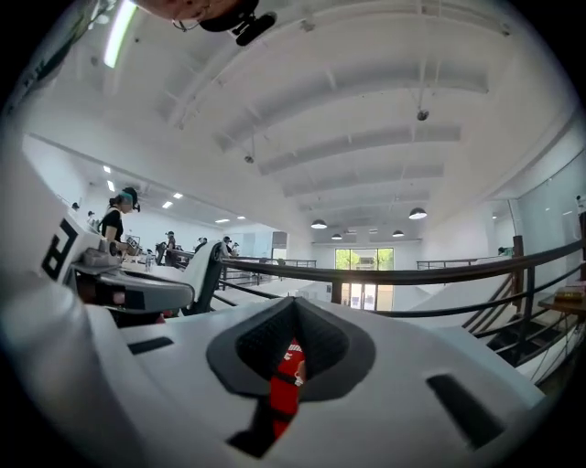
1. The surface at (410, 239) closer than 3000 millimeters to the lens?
No.
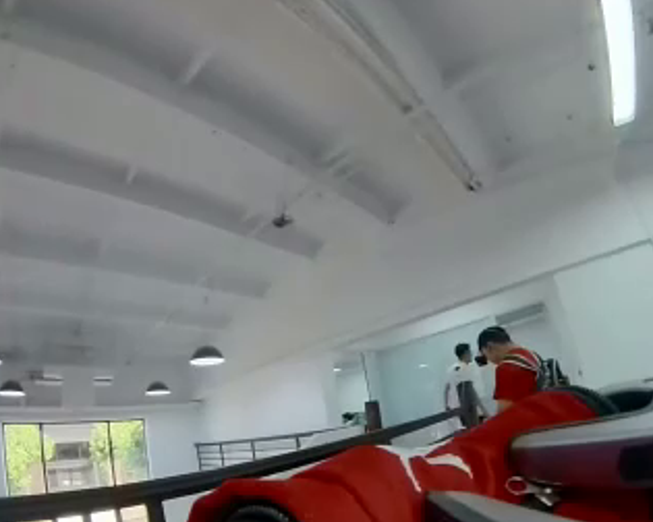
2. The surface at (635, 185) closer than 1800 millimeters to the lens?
No.
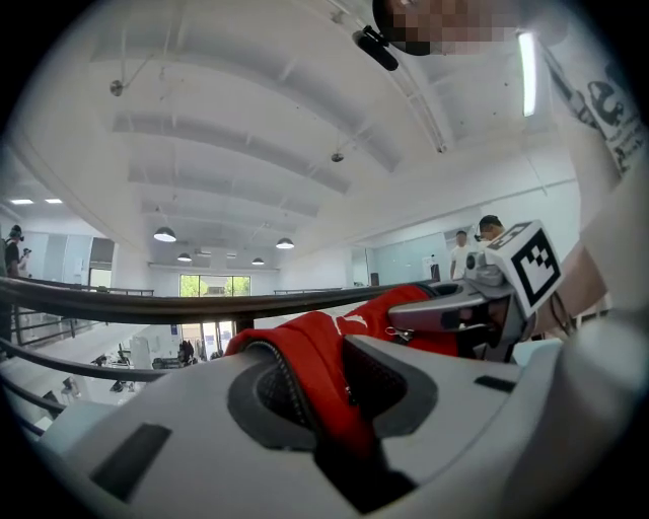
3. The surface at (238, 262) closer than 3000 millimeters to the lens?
No.
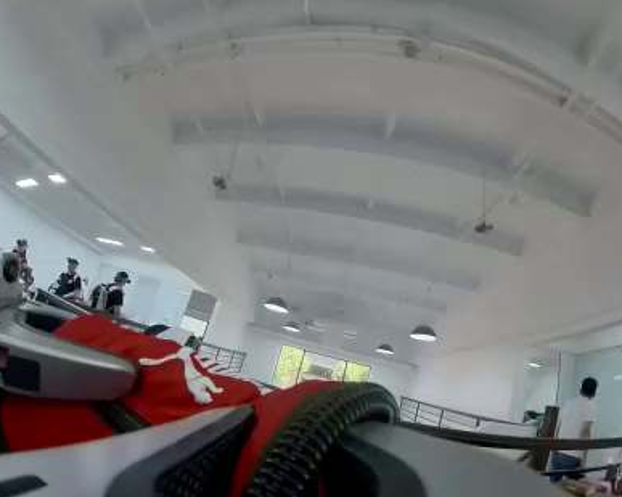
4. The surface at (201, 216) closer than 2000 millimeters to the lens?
No.
